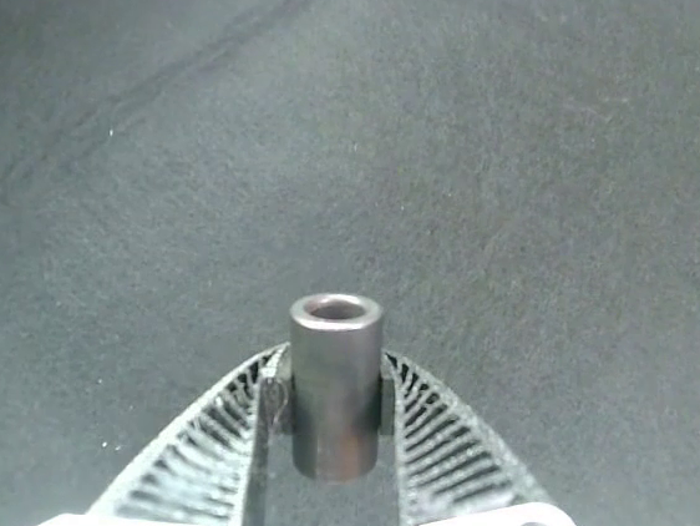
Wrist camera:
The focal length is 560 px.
**How far is the surface at [201, 283] to the black cloth at [520, 127]? Answer in cm. A rough figure will do. Answer in a sentence.**
The distance is about 15 centimeters.

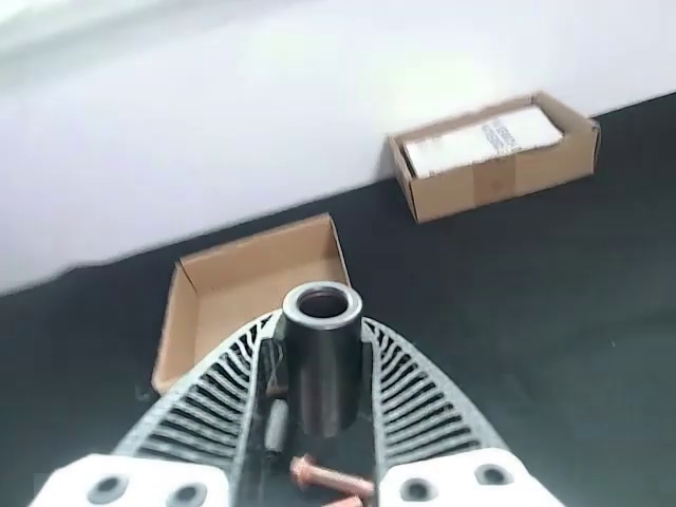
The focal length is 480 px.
**How far is the dark sleeve at [319, 354] to the surface at [357, 252]? Answer in cm. A rough figure will do. Answer in a sentence.**
The distance is about 37 centimeters.

